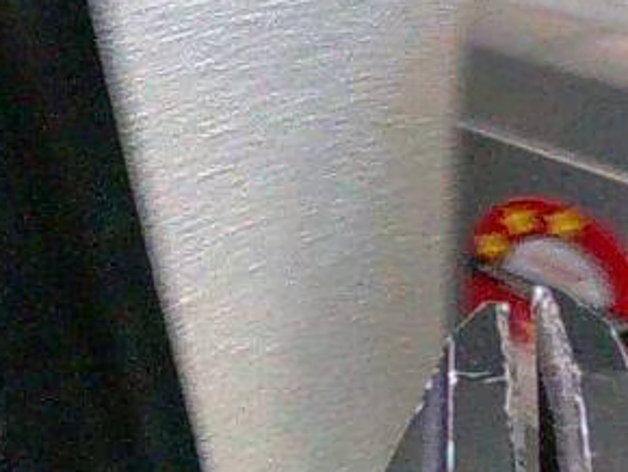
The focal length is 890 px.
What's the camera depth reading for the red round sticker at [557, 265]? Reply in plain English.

Seen from the camera, the red round sticker at [557, 265] lies at a depth of 35.4 cm.

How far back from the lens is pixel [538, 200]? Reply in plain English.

The scene depth at pixel [538, 200] is 34.9 cm.

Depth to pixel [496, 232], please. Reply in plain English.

From the viewpoint of this photo, pixel [496, 232] is 37.9 cm away.

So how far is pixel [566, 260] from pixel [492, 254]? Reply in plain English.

In the real scene, pixel [566, 260] and pixel [492, 254] are separated by 4.6 cm, point to point.

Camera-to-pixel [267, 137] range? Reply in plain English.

From the viewpoint of this photo, pixel [267, 137] is 39.2 cm away.

